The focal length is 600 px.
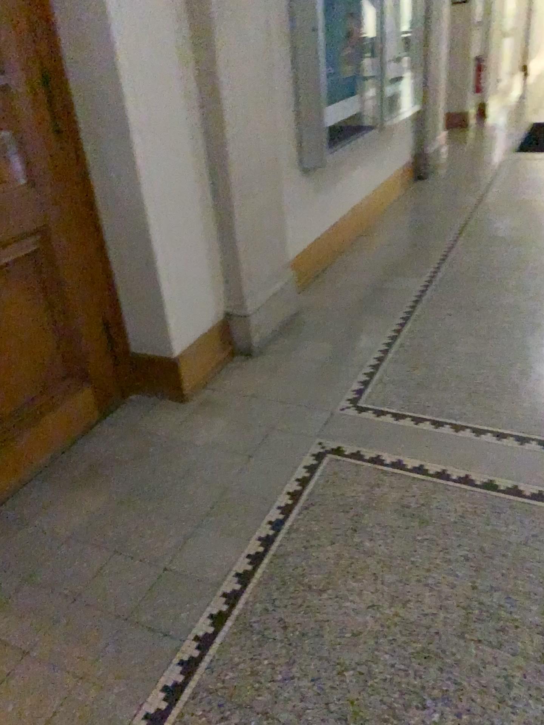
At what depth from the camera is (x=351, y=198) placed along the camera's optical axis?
4859mm

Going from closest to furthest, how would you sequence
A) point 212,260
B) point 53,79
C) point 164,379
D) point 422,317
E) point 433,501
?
1. point 433,501
2. point 53,79
3. point 164,379
4. point 212,260
5. point 422,317

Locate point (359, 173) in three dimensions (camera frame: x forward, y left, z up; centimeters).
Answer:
(499, -74, 151)

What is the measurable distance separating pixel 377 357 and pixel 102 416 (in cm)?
137

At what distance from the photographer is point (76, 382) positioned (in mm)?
2590

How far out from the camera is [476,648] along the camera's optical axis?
1596mm

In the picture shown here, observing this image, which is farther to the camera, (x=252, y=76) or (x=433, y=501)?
(x=252, y=76)

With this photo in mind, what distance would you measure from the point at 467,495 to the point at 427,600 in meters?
0.47

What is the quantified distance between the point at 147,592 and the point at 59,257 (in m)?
1.33

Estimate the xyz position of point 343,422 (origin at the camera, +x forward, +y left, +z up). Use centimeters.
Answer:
(257, -31, -29)

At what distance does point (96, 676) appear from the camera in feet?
5.30

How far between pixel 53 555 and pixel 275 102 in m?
2.69

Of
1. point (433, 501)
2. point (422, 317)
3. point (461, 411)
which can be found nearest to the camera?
point (433, 501)

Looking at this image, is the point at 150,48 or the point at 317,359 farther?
the point at 317,359

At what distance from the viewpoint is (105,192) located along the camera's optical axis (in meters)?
2.45

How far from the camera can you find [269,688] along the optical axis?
1554mm

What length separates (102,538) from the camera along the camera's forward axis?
81.6 inches

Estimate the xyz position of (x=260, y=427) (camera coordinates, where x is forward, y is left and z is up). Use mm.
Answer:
(2580, 43, -314)

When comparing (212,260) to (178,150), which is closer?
(178,150)

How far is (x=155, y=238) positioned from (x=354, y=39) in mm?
2551

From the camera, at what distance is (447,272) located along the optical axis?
394 centimetres

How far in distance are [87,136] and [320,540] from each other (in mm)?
1753

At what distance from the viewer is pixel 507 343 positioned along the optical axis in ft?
9.94
